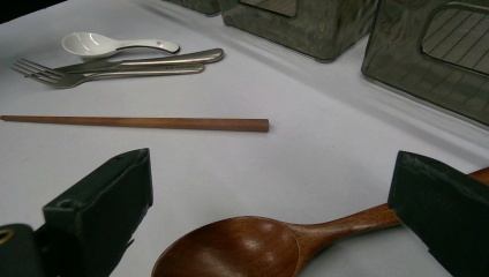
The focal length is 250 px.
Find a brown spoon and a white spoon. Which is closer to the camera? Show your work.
Brown spoon: pixel (243, 245), depth ≈ 11.6 cm
White spoon: pixel (87, 44), depth ≈ 27.9 cm
Compare the depths: 11.6 < 27.9
Closer: brown spoon
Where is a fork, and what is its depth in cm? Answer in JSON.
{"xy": [60, 80], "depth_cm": 25.9}
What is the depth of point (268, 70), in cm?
21.7
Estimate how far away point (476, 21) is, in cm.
21.5
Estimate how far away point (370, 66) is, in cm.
18.2
